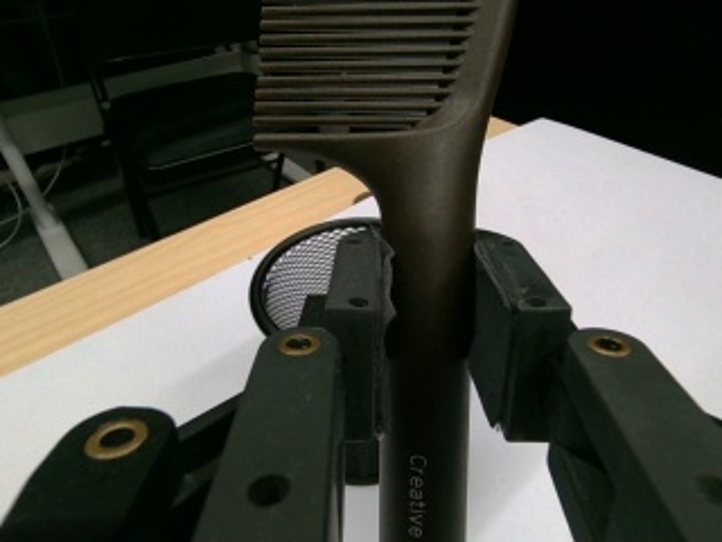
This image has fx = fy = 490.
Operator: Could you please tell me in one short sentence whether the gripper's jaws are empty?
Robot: No, the jaws are holding something.
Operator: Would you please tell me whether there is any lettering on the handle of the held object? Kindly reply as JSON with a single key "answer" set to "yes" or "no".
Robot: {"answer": "yes"}
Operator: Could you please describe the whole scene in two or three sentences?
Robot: A black gripper holds a dark comb upright by its handle, above a table with a white surface and a light wooden edge. Behind the gripper's jaws is a round, black mesh container. The background is dim, with a dark chair and a pale pole visible on the left.
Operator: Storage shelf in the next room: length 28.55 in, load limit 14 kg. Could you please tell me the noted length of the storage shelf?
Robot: 28.55 in
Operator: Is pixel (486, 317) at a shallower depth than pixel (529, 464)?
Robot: yes
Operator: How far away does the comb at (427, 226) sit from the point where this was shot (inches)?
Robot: roughly 3.7 inches
